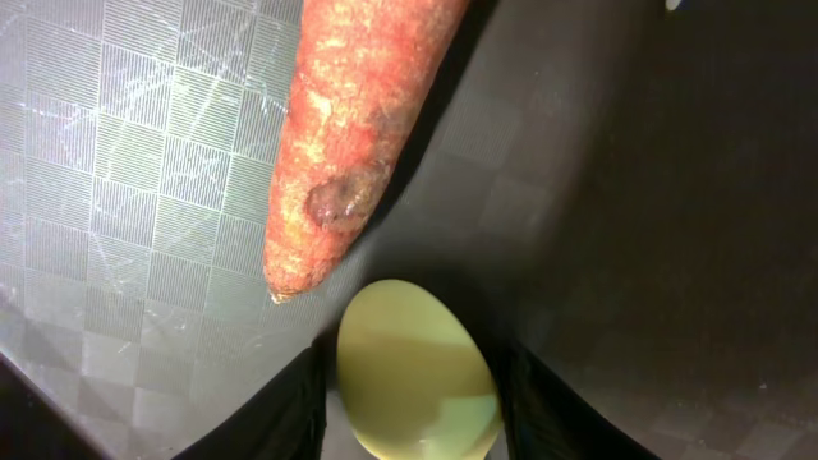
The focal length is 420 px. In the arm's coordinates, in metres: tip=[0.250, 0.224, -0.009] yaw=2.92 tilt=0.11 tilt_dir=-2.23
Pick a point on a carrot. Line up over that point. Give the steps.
Carrot: at (373, 45)
Going straight down, the gripper lands at: (404, 380)
Gap right in the picture ≈ -0.005 m
Gap up in the picture ≈ 0.068 m
Picture right, in the arm's axes = (cos(yaw), sin(yaw)) = (cos(2.92), sin(2.92)) = (-0.976, 0.220)
Picture up, in the arm's axes = (-sin(yaw), cos(yaw)) = (-0.220, -0.976)
Move = gap right * picture right + gap up * picture up = -0.005 * (-0.976, 0.220) + 0.068 * (-0.220, -0.976) = (-0.010, -0.067) m
Target = tip + move = (0.250, 0.224) + (-0.010, -0.067) = (0.240, 0.157) m
Distance to move = sqrt((-0.010)^2 + (-0.067)^2) = 0.068 m
Lined up before moving (within 0.02 m)? 0.068 >= 0.02, so no
